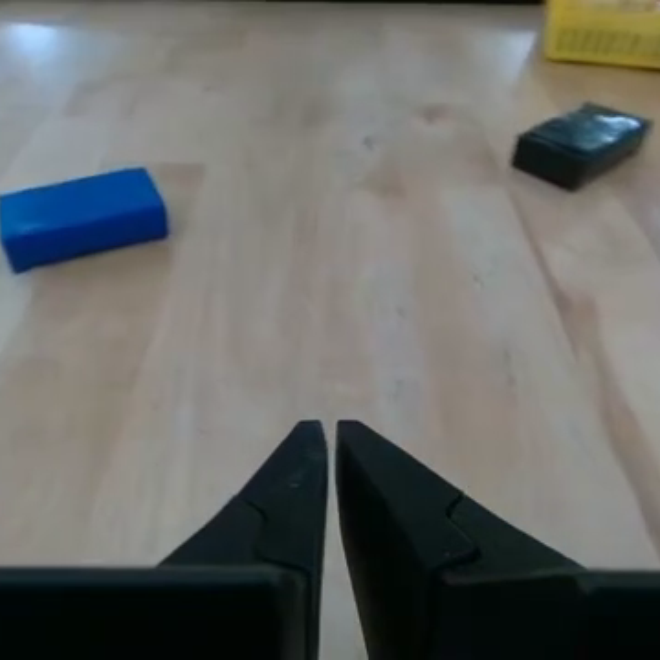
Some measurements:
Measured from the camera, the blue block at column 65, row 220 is 22.1 cm away.
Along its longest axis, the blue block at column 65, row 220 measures 6.0 cm.
